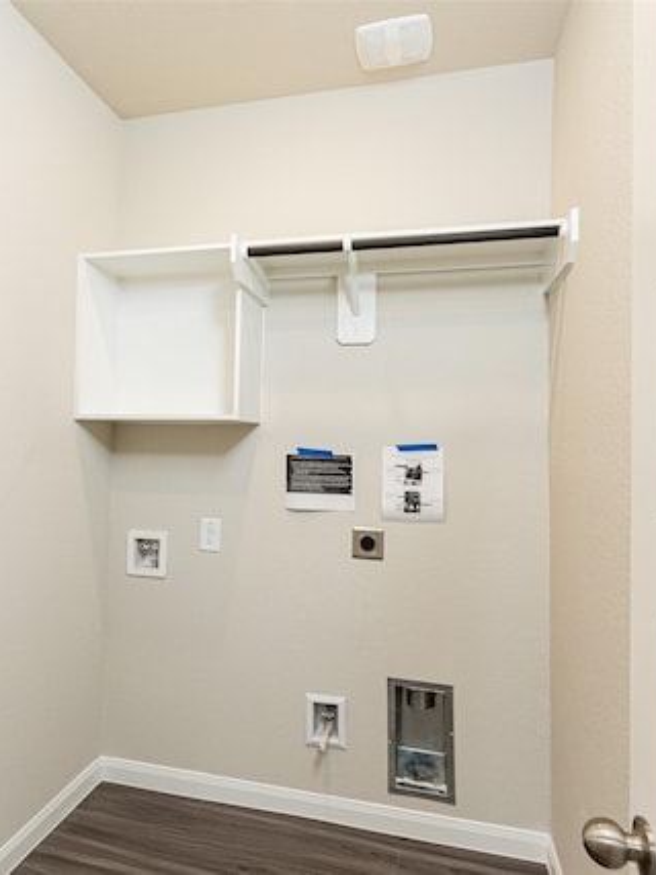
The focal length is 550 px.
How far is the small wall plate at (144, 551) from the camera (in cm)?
219.7
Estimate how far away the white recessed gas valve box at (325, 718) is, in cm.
198.1
